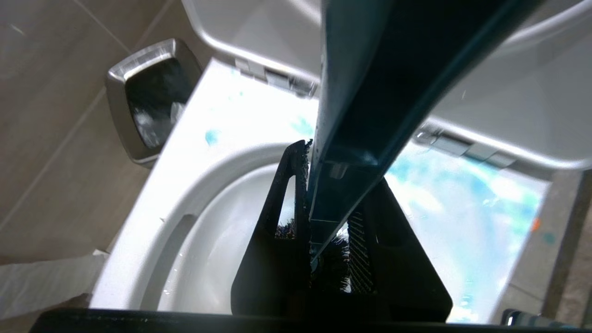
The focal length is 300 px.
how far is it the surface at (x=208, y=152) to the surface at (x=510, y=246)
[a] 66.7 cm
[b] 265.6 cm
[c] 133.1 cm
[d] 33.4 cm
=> [d] 33.4 cm
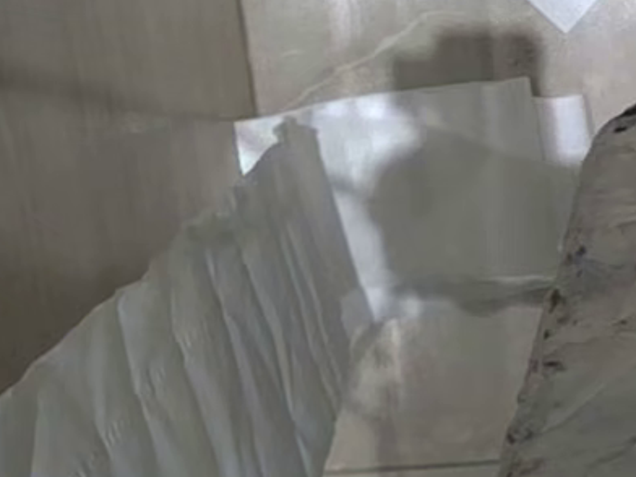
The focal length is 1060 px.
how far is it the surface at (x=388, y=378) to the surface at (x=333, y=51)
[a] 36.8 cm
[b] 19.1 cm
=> [b] 19.1 cm
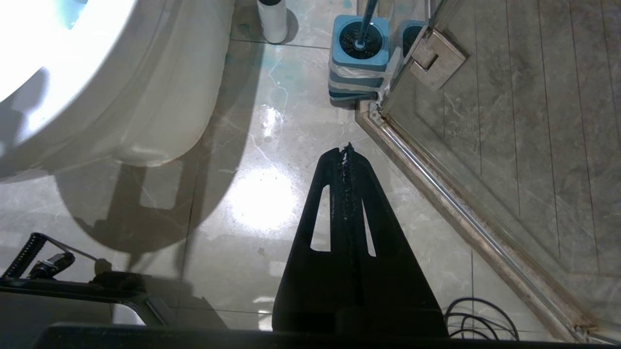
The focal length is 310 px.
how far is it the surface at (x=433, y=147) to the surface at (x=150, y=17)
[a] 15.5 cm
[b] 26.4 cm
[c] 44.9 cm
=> [c] 44.9 cm
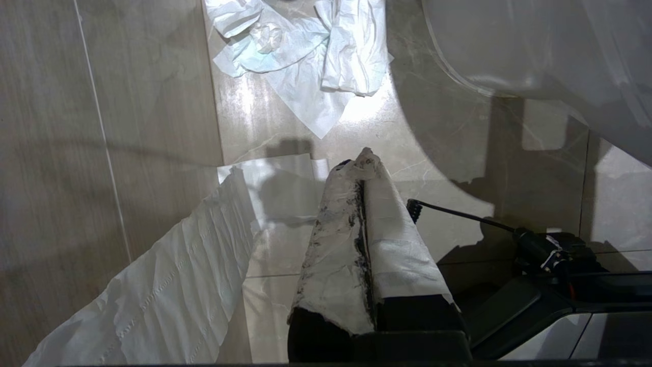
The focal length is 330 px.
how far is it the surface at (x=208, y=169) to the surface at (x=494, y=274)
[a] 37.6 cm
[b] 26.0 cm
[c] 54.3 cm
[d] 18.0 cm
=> [c] 54.3 cm
